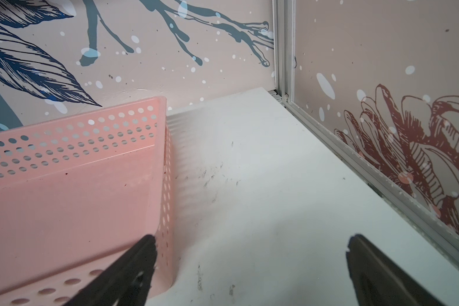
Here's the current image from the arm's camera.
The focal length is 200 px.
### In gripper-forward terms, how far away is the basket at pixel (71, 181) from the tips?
17.2 centimeters

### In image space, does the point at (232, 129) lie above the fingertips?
yes

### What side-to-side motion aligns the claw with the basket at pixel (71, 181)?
27.5 centimeters to the left

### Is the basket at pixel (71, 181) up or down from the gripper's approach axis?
down

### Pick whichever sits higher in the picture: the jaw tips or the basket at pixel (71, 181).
the basket at pixel (71, 181)

